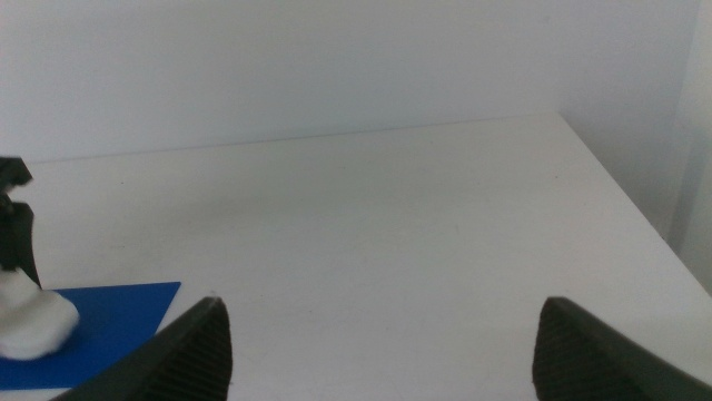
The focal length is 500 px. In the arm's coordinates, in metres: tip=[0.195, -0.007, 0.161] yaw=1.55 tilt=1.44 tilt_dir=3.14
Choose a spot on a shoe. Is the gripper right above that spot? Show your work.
Shoe: at (31, 319)
Spot straight below the gripper: below the picture
Gap right in the picture: about -0.238 m
Gap up in the picture: about 0.168 m
Picture right, in the arm's axes = (cos(yaw), sin(yaw)) = (cos(1.55), sin(1.55)) = (0.021, 1.000)
Picture up, in the arm's axes = (-sin(yaw), cos(yaw)) = (-1.000, 0.021)
Move = gap right * picture right + gap up * picture up = -0.238 * (0.021, 1.000) + 0.168 * (-1.000, 0.021) = (-0.173, -0.234) m
Target = tip + move = (0.195, -0.007) + (-0.173, -0.234) = (0.022, -0.241) m
Length of the move = sqrt((-0.173)^2 + (-0.234)^2) = 0.291 m
Lined up (within 0.02 m)? 0.291 >= 0.02, so no
